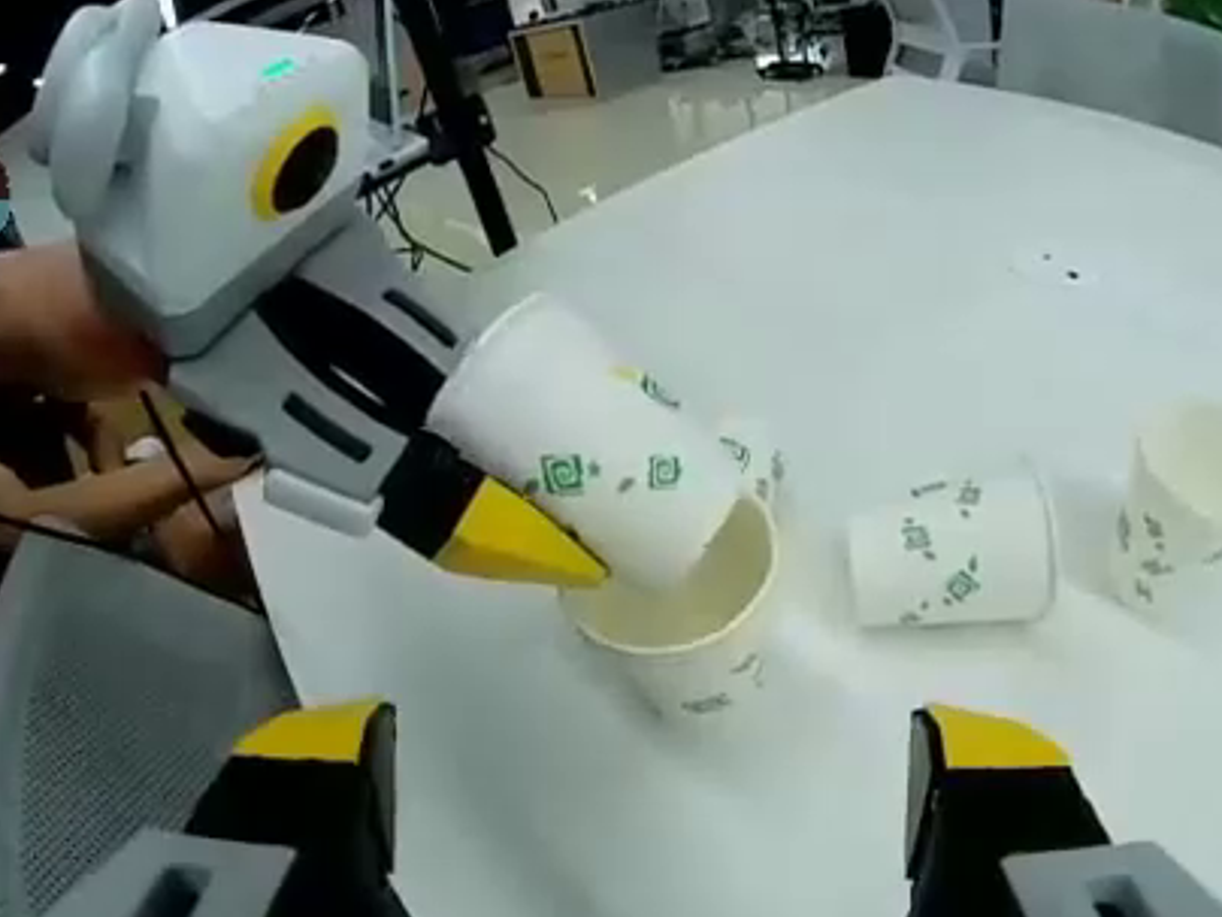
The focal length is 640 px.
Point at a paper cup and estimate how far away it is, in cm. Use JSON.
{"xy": [579, 431], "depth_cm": 16.9}
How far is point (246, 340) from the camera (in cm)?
14.1
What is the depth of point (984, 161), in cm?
63.6
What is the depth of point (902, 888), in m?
0.168
